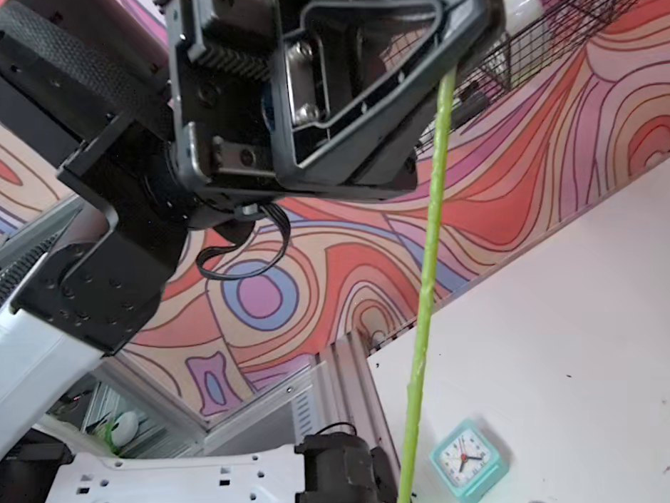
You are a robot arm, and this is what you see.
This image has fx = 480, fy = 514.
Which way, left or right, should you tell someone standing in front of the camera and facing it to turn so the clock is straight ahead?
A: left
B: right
A
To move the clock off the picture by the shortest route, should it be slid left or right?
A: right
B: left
A
